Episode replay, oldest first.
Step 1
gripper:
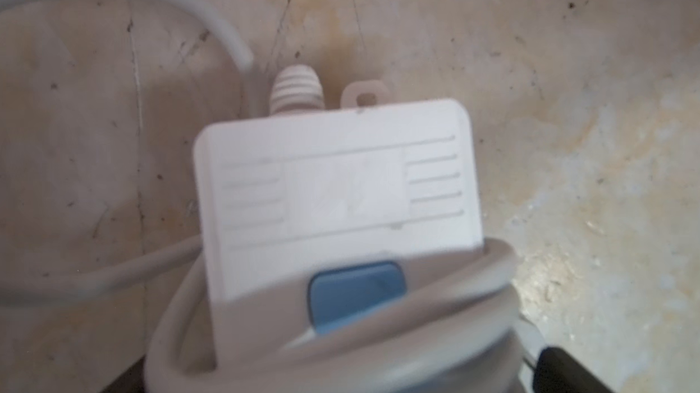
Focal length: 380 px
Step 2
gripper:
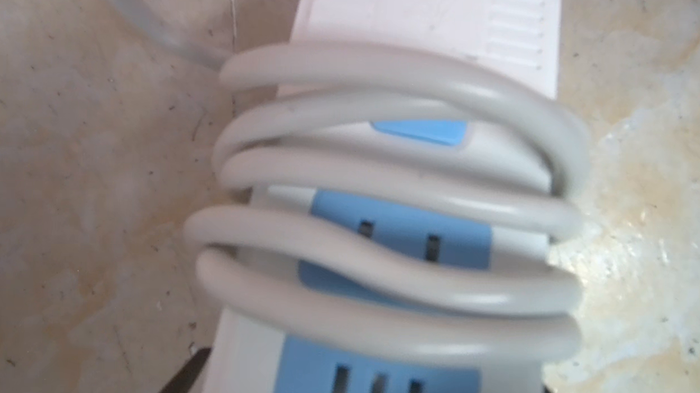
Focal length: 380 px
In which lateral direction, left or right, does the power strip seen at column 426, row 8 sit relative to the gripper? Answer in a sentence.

The power strip seen at column 426, row 8 lies to the gripper's right.

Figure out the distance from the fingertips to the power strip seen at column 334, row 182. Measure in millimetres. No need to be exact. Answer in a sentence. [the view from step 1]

The Euclidean distance from the gripper fingertips to the power strip seen at column 334, row 182 is 50 millimetres.

